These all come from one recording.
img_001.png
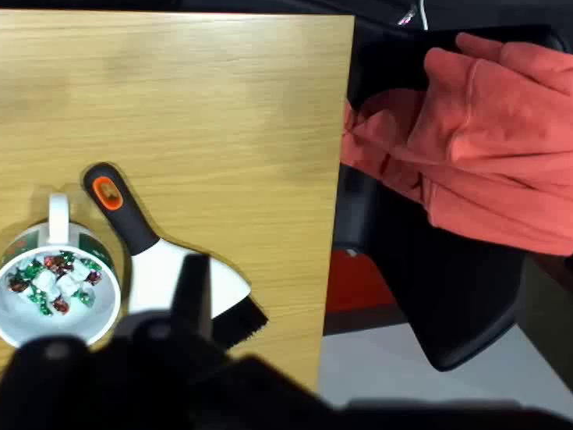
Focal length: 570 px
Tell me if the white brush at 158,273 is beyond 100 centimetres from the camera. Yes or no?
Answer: No.
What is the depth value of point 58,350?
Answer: 10.4 centimetres.
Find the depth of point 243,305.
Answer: 73.3 centimetres.
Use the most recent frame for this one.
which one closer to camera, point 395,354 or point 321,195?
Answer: Point 321,195.
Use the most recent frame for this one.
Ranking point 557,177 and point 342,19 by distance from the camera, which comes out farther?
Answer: Point 557,177.
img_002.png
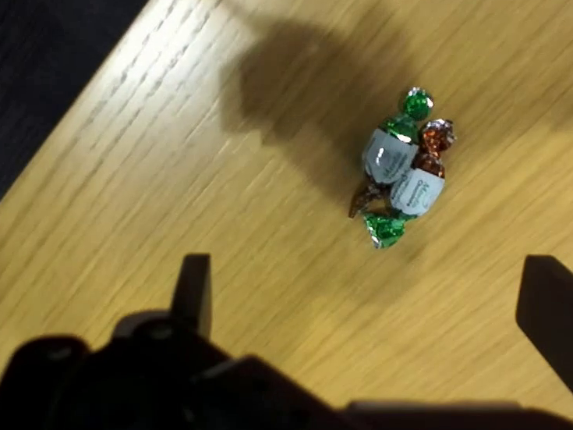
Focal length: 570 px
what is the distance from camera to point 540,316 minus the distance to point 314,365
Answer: -16.9 centimetres.
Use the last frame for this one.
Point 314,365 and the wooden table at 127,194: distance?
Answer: 14.1 centimetres.
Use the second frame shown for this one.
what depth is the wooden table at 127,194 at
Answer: 26.7 centimetres.
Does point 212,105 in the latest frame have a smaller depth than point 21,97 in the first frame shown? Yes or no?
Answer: Yes.
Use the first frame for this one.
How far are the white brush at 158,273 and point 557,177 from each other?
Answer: 59.6 centimetres.
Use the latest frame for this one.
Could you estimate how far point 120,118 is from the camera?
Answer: 25.0 centimetres.
